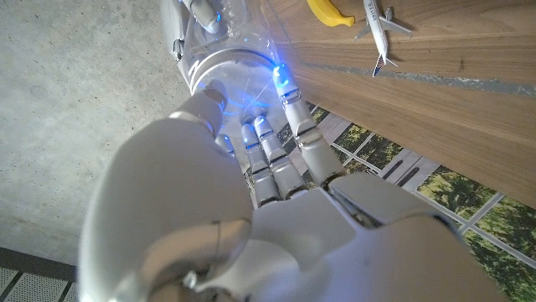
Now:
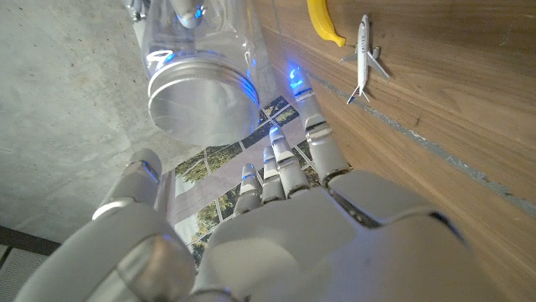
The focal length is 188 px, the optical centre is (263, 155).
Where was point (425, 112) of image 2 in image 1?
[467, 51]
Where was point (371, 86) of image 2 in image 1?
[395, 50]
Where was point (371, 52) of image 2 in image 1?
[383, 16]
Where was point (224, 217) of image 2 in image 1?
hidden
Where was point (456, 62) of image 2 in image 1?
out of view
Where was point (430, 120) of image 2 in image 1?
[476, 56]
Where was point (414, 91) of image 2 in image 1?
[445, 34]
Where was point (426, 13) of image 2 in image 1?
out of view
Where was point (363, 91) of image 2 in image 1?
[388, 58]
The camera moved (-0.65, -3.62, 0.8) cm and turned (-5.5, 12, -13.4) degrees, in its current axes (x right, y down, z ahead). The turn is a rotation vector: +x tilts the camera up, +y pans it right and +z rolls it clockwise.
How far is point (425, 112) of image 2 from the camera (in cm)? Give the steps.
In image 1: (467, 51)
Lens distortion: small, but non-square pixels can throw off triangulation
Depth by eye ≈ 30.1 cm
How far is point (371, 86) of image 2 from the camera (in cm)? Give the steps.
In image 1: (395, 50)
Lens distortion: small, but non-square pixels can throw off triangulation
Depth by eye ≈ 38.3 cm
